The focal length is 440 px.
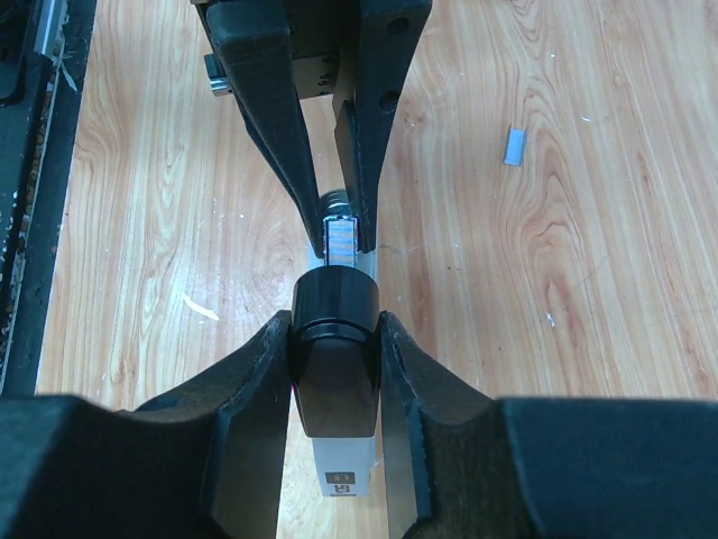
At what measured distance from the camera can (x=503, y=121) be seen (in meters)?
0.34

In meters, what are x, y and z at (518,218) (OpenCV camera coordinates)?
(0.119, -0.035, 0.318)

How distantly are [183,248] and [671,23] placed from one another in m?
0.44

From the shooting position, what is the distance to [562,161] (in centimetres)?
33.1

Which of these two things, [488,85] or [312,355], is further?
[488,85]

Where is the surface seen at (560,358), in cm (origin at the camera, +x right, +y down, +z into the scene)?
(13.5, 6.1, 28.7)

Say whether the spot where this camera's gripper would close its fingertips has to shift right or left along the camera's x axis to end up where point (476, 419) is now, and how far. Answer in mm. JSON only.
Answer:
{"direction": "right", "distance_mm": 18}

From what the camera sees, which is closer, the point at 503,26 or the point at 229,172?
the point at 229,172

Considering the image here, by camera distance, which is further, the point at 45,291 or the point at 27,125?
the point at 27,125

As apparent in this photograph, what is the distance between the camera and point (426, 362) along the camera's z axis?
0.10 meters

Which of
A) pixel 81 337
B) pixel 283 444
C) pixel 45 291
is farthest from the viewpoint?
pixel 45 291

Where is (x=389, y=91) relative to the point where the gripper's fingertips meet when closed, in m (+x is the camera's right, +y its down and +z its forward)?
(0.019, -0.082, 0.007)

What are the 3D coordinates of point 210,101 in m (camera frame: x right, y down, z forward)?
(-0.120, -0.136, 0.357)

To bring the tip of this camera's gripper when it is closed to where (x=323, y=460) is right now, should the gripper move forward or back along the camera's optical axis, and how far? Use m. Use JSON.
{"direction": "forward", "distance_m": 0.027}

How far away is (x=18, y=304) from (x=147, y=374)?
12.8 cm

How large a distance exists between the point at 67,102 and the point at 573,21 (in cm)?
44.6

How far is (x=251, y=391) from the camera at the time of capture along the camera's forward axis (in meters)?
0.09

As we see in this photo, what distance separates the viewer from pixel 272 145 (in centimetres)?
16.4

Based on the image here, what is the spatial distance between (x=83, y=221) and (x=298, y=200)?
0.756ft

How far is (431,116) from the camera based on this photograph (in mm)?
346

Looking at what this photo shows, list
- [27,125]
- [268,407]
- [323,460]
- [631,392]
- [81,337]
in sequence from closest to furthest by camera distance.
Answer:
[268,407] < [323,460] < [631,392] < [81,337] < [27,125]

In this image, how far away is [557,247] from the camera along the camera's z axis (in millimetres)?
310

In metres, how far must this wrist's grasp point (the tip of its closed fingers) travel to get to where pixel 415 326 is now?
0.16

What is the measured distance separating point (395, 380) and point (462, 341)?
0.21 m

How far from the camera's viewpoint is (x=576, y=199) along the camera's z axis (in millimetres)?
321

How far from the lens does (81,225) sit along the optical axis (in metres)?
0.33

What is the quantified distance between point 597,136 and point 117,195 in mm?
374
